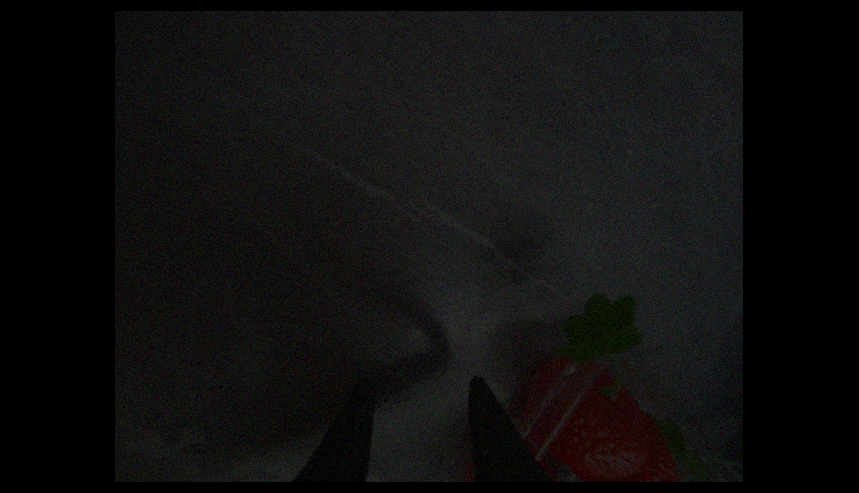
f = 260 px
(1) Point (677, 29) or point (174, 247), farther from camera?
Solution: point (677, 29)
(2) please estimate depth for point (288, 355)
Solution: 8.6 centimetres
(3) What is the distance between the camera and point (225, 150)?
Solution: 7.1 centimetres
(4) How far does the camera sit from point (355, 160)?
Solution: 8.2 centimetres
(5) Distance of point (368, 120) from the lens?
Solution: 8.1 centimetres
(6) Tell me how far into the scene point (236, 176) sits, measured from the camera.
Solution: 7.3 centimetres
